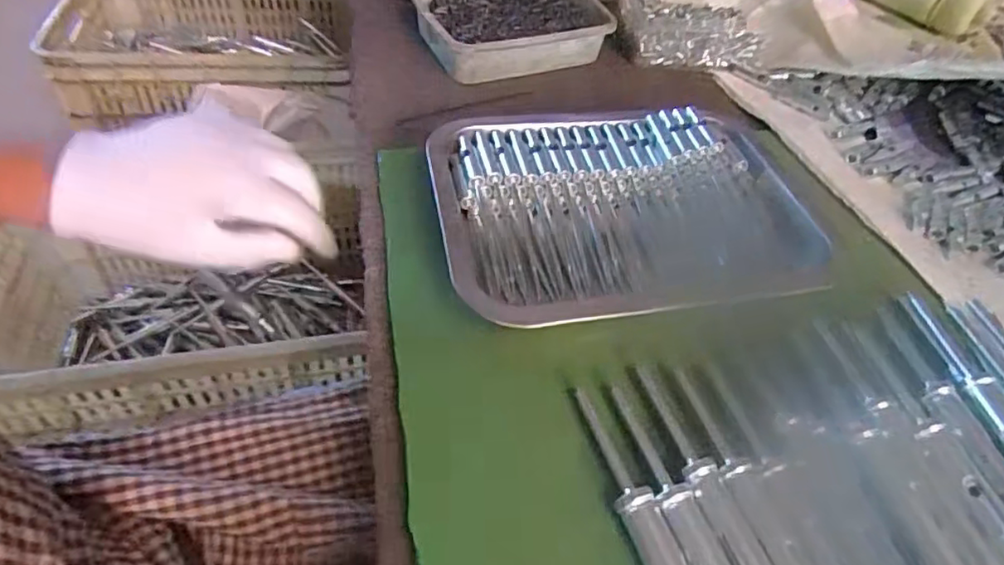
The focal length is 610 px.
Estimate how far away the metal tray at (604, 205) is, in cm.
42.5
